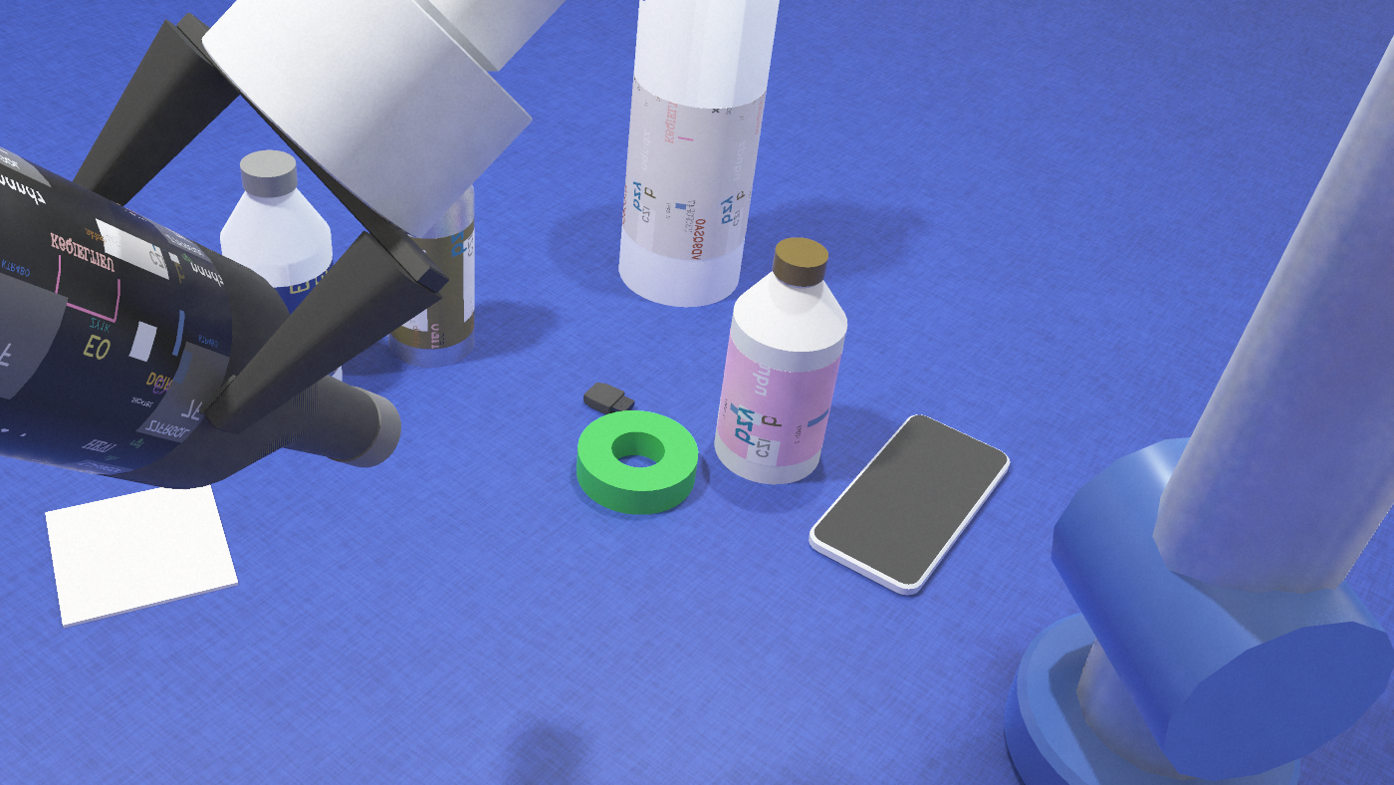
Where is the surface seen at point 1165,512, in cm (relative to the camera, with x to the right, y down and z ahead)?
(20.4, 5.2, 59.6)

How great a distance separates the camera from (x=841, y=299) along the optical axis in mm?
990

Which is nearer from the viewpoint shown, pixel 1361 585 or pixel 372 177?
pixel 372 177

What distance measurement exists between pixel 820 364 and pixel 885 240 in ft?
1.01

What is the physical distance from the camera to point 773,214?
1071mm

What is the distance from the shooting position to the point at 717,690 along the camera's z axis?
2.306 ft

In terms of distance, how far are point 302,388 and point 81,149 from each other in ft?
2.50

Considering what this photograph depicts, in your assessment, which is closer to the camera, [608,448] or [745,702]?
[745,702]

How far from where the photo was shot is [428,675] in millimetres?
692

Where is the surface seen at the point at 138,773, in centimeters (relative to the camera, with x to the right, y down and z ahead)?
(-25.8, 17.6, 63.2)

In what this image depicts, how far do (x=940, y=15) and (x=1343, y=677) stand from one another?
96.9 centimetres

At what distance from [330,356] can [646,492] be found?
0.41 m

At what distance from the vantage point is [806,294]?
763mm

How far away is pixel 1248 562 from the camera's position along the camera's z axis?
1.846ft

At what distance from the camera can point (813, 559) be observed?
783mm

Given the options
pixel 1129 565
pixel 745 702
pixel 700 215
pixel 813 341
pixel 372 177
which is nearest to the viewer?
pixel 372 177

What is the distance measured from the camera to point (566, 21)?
1306mm
